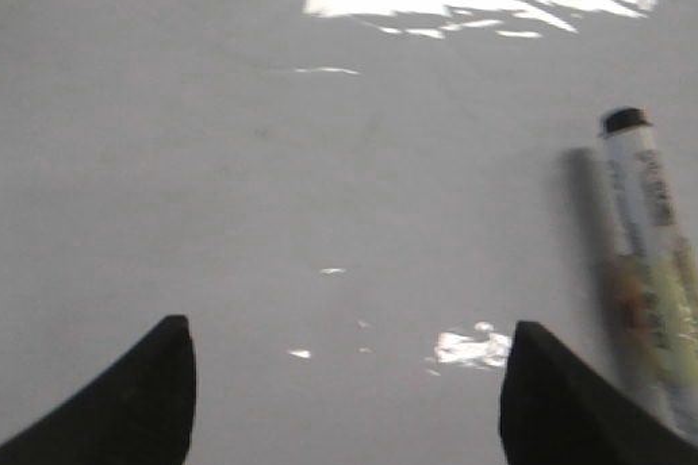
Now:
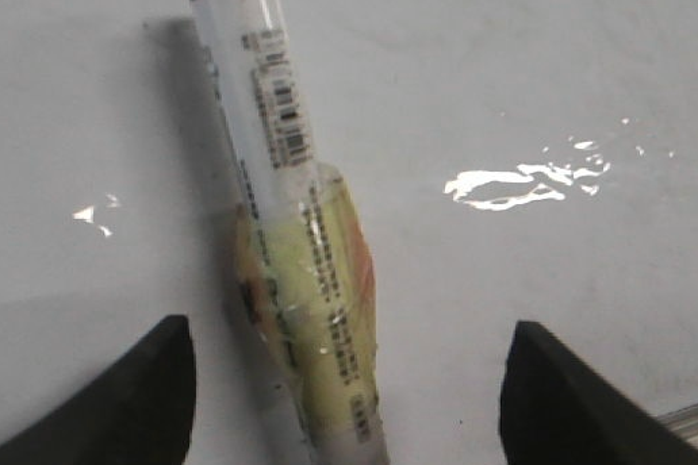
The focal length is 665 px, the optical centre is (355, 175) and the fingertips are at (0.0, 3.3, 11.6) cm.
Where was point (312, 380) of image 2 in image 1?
[677, 355]
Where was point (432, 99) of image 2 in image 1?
out of view
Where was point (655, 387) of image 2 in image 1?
out of view
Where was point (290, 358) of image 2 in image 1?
[659, 343]
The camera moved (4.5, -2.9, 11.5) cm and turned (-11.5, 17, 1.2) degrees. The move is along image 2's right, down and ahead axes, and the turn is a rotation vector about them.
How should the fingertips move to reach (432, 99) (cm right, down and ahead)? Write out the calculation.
Same point in image 1: out of view, so can't triangulate
Depth ≈ 17.3 cm
Right of the camera = (x - centre x) × depth / focal length = (432 - 355) × 17.3 / 665 = 2.0 cm
Down from the camera = (y - centre y) × depth / focal length = (99 - 175) × 17.3 / 665 = -2.0 cm
Offset = (right, down, depth) - fingertips = (2.0, -2.0, 17.3) - (0.0, 3.3, 11.6) = (2.0, -5.3, 5.7) cm
Between the fingers? no
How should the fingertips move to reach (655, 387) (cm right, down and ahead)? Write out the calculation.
Same point in image 1: out of view, so can't triangulate
Depth ≈ 21.3 cm
Right of the camera = (x - centre x) × depth / focal length = (655 - 355) × 21.3 / 665 = 9.6 cm
Down from the camera = (y - centre y) × depth / focal length = (387 - 175) × 21.3 / 665 = 6.8 cm
Offset = (right, down, depth) - fingertips = (9.6, 6.8, 21.3) - (0.0, 3.3, 11.6) = (9.6, 3.5, 9.7) cm
Between the fingers? no
